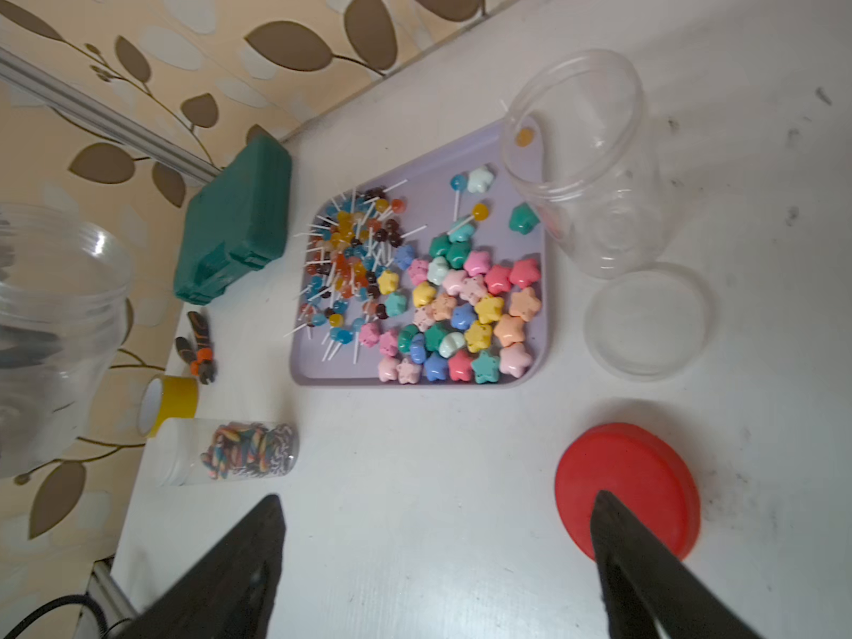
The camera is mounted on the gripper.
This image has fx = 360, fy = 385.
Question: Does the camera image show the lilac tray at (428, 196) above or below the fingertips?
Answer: above

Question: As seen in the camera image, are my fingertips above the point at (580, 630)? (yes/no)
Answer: yes

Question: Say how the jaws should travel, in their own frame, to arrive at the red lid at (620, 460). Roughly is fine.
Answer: right 100 mm, then down 62 mm, then forward 75 mm

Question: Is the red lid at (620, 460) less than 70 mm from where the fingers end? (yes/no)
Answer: no

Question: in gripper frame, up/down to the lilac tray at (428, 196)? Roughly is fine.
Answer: up 25 mm

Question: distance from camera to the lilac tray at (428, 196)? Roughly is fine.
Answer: 361 mm

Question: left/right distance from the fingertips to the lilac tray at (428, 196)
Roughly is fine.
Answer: left 3 mm

